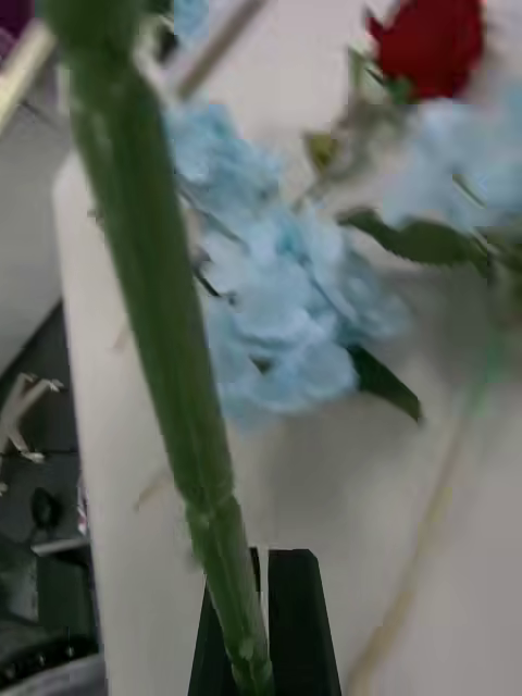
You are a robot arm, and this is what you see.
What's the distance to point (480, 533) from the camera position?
That's 20 centimeters.

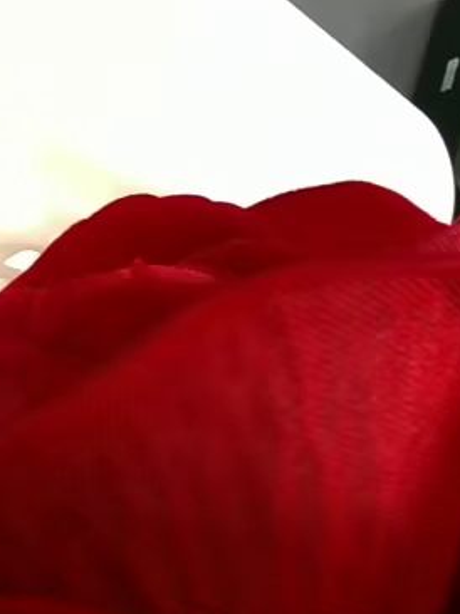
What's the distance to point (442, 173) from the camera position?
That's 44 centimeters.

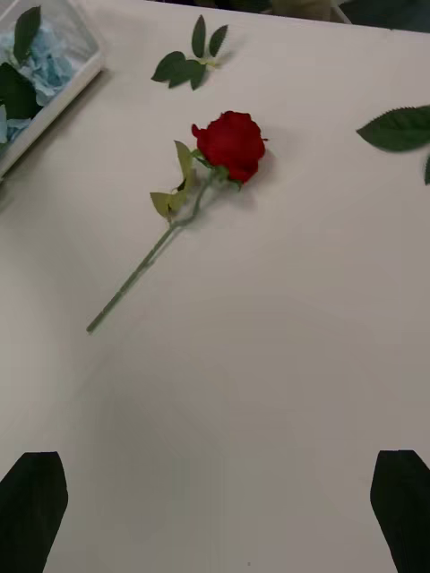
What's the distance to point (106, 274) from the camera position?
That's 46 centimeters.

